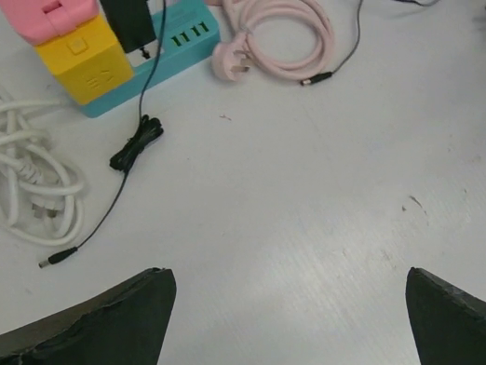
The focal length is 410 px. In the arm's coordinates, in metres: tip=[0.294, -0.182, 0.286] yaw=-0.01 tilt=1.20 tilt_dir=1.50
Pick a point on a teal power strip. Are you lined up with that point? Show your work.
Teal power strip: pixel (175, 51)
Where the gripper would land if lowered vertically: (251, 326)
Error right in the picture: about -0.085 m
Error up in the picture: about 0.248 m
Picture right, in the arm's axes = (cos(yaw), sin(yaw)) = (cos(-0.01), sin(-0.01)) = (1.000, -0.010)
Picture up, in the arm's axes = (-sin(yaw), cos(yaw)) = (0.010, 1.000)
Move = error right * picture right + error up * picture up = -0.085 * (1.000, -0.010) + 0.248 * (0.010, 1.000) = (-0.083, 0.249) m
Goal = tip + move = (0.294, -0.182) + (-0.083, 0.249) = (0.211, 0.067) m
Distance to move = sqrt((-0.083)^2 + 0.249^2) = 0.262 m
Lined up (within 0.02 m)? 0.262 >= 0.02, so no
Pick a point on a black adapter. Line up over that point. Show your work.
Black adapter: pixel (131, 23)
Where the gripper would land if lowered vertically: (251, 326)
Error right in the picture: about -0.121 m
Error up in the picture: about 0.250 m
Picture right, in the arm's axes = (cos(yaw), sin(yaw)) = (cos(-0.01), sin(-0.01)) = (1.000, -0.010)
Picture up, in the arm's axes = (-sin(yaw), cos(yaw)) = (0.010, 1.000)
Move = error right * picture right + error up * picture up = -0.121 * (1.000, -0.010) + 0.250 * (0.010, 1.000) = (-0.118, 0.251) m
Goal = tip + move = (0.294, -0.182) + (-0.118, 0.251) = (0.176, 0.069) m
Distance to move = sqrt((-0.118)^2 + 0.251^2) = 0.277 m
Already lined up (within 0.02 m)? 0.277 >= 0.02, so no
